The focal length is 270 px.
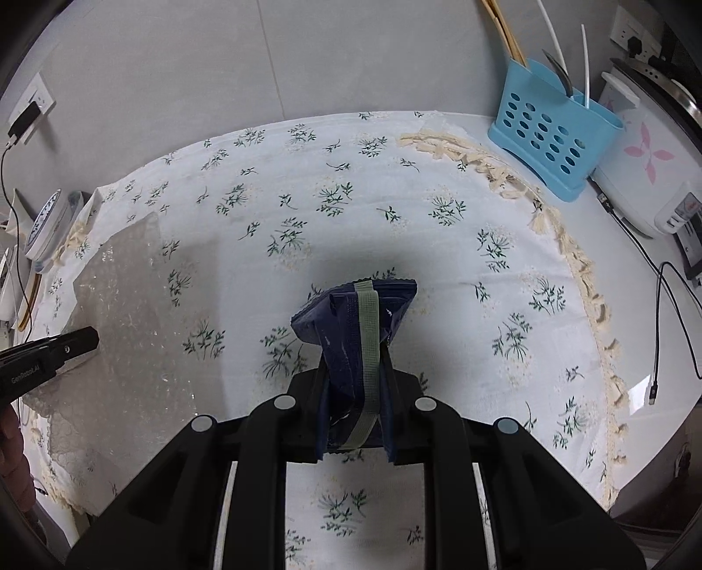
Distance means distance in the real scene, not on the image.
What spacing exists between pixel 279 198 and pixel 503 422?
27.7 cm

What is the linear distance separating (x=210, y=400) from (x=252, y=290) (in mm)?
104

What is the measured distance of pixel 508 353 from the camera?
0.193 metres

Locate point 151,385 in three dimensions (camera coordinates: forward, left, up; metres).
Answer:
(0.190, 0.198, -0.095)

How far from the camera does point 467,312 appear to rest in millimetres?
209

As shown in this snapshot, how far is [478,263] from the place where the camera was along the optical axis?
228 mm

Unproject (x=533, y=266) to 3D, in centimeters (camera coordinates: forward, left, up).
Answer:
(22.4, -17.1, 1.9)

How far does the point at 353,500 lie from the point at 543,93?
17.18 inches

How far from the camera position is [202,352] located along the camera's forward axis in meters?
0.204

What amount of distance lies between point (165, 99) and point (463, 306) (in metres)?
0.466

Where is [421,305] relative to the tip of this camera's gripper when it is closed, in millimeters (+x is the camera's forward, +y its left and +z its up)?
(85, -51, 21)

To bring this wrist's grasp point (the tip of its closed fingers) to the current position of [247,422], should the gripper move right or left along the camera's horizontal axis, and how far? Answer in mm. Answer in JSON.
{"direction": "left", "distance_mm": 31}

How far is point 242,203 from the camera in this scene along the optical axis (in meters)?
0.272

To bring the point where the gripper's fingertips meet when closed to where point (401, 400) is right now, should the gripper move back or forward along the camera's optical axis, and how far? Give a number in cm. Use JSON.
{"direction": "back", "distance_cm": 5.3}

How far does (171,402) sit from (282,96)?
0.389 metres

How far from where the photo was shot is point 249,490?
1.61 inches

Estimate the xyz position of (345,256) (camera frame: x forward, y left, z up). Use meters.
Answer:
(0.236, 0.011, 0.026)

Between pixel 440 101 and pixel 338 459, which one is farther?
pixel 440 101

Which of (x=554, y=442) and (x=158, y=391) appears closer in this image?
(x=554, y=442)

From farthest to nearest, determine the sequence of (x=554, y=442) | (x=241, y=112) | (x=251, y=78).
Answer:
(x=241, y=112) > (x=251, y=78) > (x=554, y=442)

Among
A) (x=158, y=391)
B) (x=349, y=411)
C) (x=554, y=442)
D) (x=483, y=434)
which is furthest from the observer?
(x=158, y=391)

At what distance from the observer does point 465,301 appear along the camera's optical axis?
0.700 feet

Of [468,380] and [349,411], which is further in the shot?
[468,380]

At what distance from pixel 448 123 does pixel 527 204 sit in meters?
0.147

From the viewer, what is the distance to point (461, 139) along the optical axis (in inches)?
11.03

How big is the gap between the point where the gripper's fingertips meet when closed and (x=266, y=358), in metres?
0.105

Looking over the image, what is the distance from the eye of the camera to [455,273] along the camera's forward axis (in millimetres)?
225
